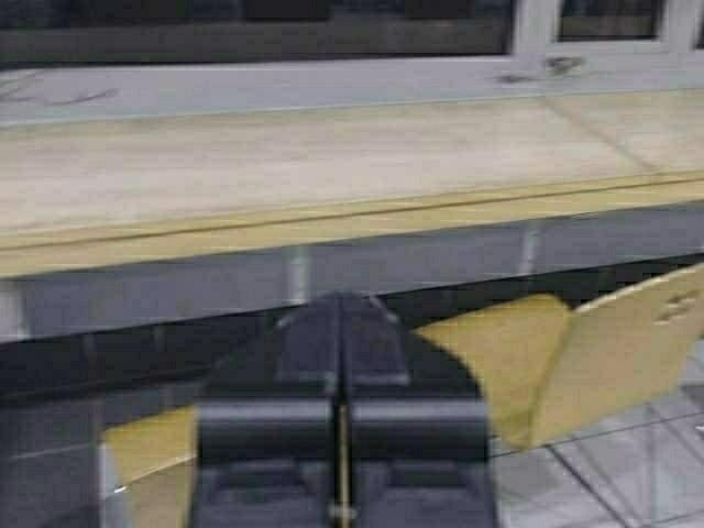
Prompt: Distance of the spot at pixel <173, 102> from the lens?
A. 3.8 feet B. 1.8 feet C. 5.6 feet D. 2.6 feet
Response: C. 5.6 feet

Prompt: Work out how far the spot at pixel <616, 141> is from the camera's viewpoint.
A. 11.2 feet B. 22.2 feet C. 5.6 feet
Response: C. 5.6 feet

Prompt: The spot at pixel <149, 402> is how far from the camera?
A. 6.1 feet B. 14.9 feet C. 9.5 feet D. 3.9 feet
Response: A. 6.1 feet

